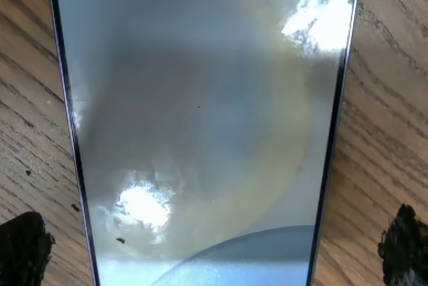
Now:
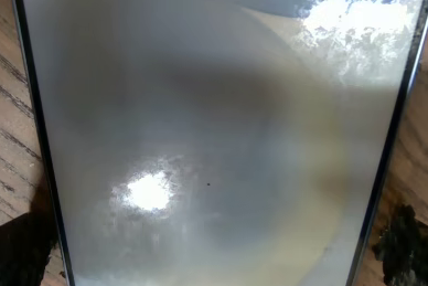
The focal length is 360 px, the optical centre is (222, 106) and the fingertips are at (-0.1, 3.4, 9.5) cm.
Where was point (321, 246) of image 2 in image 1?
[293, 165]
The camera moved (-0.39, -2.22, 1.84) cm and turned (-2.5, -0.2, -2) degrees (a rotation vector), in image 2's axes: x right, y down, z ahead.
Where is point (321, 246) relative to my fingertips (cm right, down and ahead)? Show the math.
Match in image 1: (293, 165)
Lens distortion: small
Corrected for the turn = (293, 165) rotated by (2.5, 0.2, 2) degrees = (292, 151)
Disparity in y = 151 − 246 = -95 px
Pixels from centre = 151 − 106 = 45 px
Depth = (focal length × move down − pixels from centre × move ahead) ÷ disparity = (360 × (-2.22) − 45 × 1.84) ÷ (-95) = (-799.2 − 82.8) ÷ (-95) = -882 ÷ (-95) = 9.3 cm
Right of the camera = (x − centre x) × depth ÷ focal length = (321 − 222) × 9.3 ÷ 360 = 2.6 cm
Down from the camera = (y − centre y) × depth ÷ focal length = (246 − 106) × 9.3 ÷ 360 = 3.6 cm
From the fingertips = (right, down, depth) − fingertips = (2.6, 3.6, 9.3) − (-0.1, 3.4, 9.5) = (2.7, 0.2, -0.2) cm
Between the fingers? maybe
